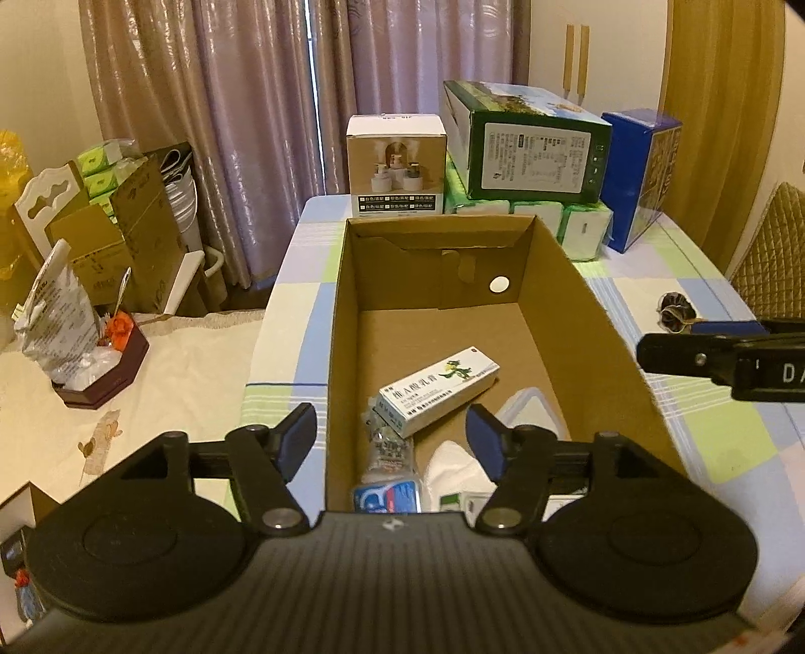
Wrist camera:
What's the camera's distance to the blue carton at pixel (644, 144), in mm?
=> 437 mm
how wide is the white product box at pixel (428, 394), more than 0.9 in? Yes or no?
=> yes
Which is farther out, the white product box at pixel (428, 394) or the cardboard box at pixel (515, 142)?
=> the cardboard box
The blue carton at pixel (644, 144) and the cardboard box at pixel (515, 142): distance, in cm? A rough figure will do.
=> 23 cm
